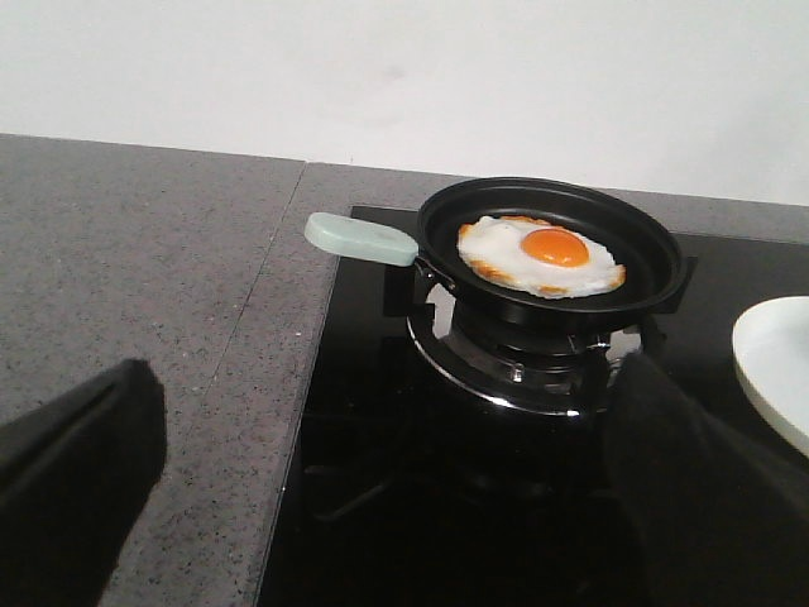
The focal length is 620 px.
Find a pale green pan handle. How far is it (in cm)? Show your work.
Location: (346, 237)
Edge pixels: (305, 227), (417, 252)
Size in the image = sqrt((417 - 305)^2 + (252 - 227)^2) = 115 px
Physical size ≈ 6.3 cm
Distance = focal length * physical size / size in the image = 620 * 6.3 / 115 = 34.0 cm
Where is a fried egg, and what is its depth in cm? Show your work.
Location: (537, 258)
Edge pixels: (459, 235), (623, 281)
Size in the image = sqrt((623 - 459)^2 + (281 - 235)^2) = 170 px
Physical size ≈ 10.7 cm
Distance = focal length * physical size / size in the image = 620 * 10.7 / 170 = 39.0 cm
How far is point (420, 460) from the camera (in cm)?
34.8
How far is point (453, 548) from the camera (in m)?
0.306
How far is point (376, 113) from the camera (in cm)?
64.9
